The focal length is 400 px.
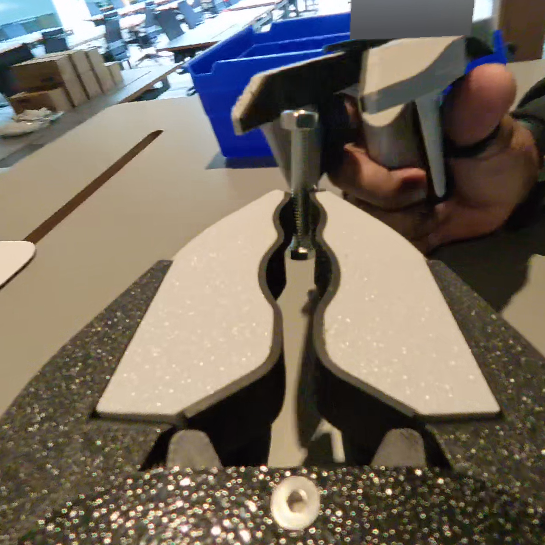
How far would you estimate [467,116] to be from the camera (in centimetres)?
16.6

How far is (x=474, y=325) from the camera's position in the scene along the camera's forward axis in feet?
0.261

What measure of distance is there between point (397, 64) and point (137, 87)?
292.6 centimetres

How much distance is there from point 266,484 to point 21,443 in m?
0.037

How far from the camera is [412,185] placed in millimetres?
198

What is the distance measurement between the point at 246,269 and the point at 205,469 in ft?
0.145

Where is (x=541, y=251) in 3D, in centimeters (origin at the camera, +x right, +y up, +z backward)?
(17.1, 1.4, -24.3)

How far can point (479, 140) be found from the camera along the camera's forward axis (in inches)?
7.17

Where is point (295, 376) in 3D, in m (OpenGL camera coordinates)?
(0.013, -0.051, -0.212)

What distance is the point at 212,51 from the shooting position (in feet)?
1.346

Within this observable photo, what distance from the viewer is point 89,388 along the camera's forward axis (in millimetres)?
72

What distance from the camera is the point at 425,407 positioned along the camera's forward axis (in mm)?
66

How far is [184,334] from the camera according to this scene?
81 millimetres

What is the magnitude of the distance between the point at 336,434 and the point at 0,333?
229 mm

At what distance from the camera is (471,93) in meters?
0.158

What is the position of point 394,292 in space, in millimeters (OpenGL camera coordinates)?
(27, -4, -88)
